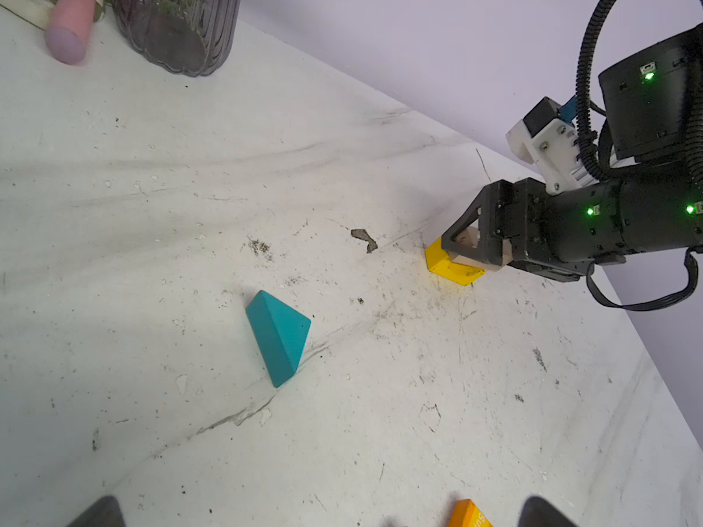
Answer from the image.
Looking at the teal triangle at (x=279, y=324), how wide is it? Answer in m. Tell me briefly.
Best guess: 0.038m.
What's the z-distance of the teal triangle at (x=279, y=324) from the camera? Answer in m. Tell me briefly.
Looks like 0.259m.
